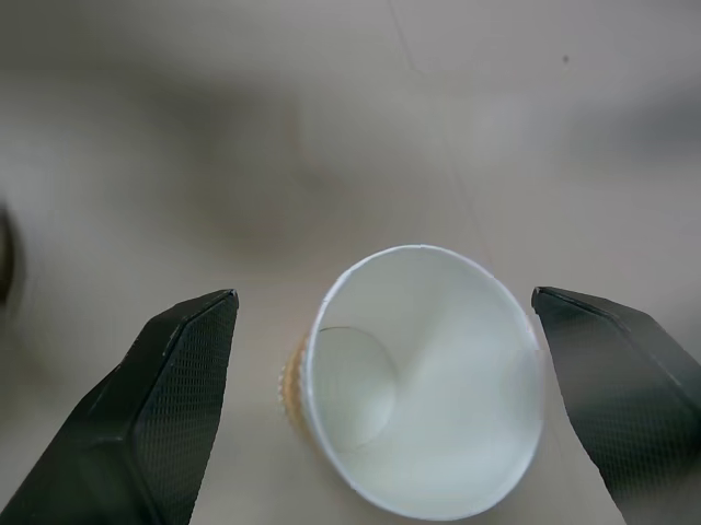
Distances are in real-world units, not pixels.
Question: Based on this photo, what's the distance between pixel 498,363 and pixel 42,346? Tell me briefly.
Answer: About 165 mm.

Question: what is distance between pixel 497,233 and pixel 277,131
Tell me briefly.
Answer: About 140 mm.

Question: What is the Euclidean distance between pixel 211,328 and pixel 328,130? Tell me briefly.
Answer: Around 175 mm.

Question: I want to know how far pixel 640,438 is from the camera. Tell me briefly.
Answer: Close to 66 mm.

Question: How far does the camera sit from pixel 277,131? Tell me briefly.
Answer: It's roughly 223 mm from the lens.

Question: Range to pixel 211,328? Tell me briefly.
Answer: Close to 83 mm.

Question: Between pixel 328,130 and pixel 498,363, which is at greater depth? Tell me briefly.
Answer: My answer is pixel 328,130.

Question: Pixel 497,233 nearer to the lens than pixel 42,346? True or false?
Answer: False.

